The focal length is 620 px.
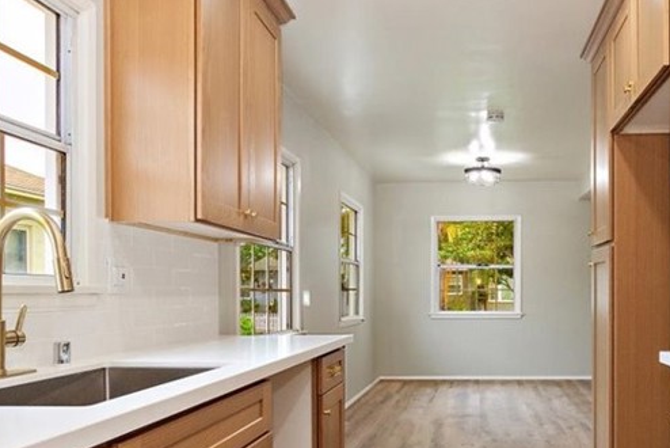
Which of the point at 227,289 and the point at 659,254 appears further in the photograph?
the point at 227,289

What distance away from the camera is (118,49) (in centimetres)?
259

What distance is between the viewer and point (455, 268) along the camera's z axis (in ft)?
26.6

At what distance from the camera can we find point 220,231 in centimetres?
294

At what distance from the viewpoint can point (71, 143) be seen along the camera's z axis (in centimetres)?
244

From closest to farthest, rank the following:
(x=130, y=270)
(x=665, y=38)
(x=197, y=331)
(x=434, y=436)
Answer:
1. (x=665, y=38)
2. (x=130, y=270)
3. (x=197, y=331)
4. (x=434, y=436)

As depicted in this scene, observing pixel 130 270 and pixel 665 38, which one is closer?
pixel 665 38

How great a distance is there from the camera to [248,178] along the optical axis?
9.67 ft

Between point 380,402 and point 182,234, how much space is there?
4047 millimetres

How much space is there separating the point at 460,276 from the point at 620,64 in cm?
542

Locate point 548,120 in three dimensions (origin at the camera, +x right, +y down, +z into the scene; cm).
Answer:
(184, -88, 525)

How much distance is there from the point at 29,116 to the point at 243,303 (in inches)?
78.7

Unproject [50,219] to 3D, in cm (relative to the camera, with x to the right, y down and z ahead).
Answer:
(-69, 0, 174)

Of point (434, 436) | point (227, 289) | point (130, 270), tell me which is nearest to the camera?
point (130, 270)

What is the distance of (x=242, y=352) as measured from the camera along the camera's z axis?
93.5 inches

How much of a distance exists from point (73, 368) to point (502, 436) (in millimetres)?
3641

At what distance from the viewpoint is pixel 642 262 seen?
2955 mm

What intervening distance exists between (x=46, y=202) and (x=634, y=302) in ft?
8.43

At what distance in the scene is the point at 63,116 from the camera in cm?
245

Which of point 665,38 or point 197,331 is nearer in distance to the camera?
point 665,38

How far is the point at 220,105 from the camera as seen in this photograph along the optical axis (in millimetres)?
2679

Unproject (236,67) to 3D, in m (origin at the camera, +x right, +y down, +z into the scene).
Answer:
(-0.38, -0.63, 2.85)

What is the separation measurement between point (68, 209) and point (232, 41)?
0.96 m
